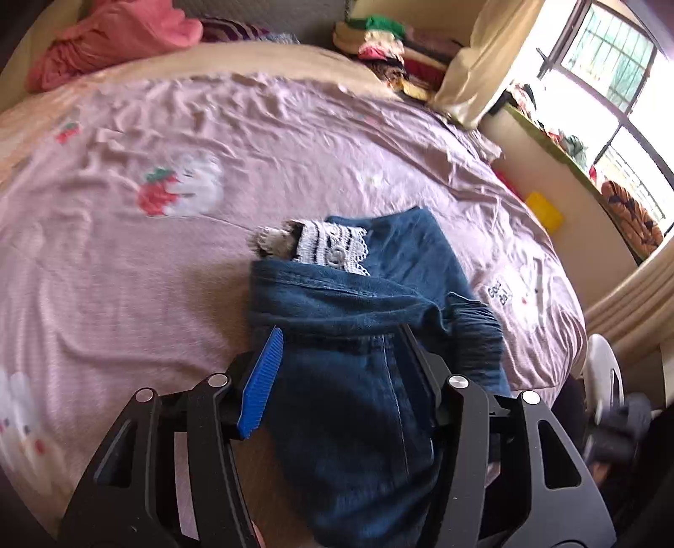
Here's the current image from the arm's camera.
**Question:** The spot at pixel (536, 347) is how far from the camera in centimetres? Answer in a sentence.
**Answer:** As far as I can tell, the spot at pixel (536, 347) is 23.5 centimeters from the camera.

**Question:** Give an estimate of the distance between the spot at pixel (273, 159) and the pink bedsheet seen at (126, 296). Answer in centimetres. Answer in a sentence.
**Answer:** The 3D distance between the spot at pixel (273, 159) and the pink bedsheet seen at (126, 296) comes to 21.0 centimeters.

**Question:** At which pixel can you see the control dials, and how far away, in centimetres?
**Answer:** I can't see the control dials here.

